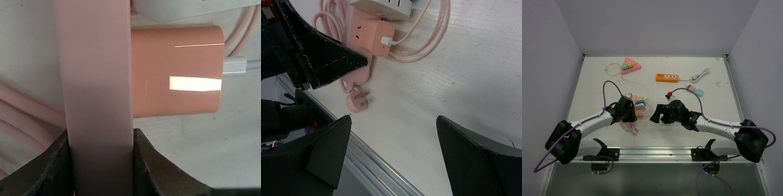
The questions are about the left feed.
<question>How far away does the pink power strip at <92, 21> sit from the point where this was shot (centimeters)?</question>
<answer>~9 centimeters</answer>
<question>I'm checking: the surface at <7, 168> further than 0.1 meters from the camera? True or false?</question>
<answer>true</answer>
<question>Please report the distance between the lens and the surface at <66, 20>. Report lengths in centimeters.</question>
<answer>~9 centimeters</answer>
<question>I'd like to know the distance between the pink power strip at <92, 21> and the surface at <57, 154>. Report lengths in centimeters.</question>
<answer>~5 centimeters</answer>
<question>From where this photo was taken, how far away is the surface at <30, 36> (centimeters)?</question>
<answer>~13 centimeters</answer>
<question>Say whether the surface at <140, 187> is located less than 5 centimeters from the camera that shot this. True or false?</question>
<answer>false</answer>
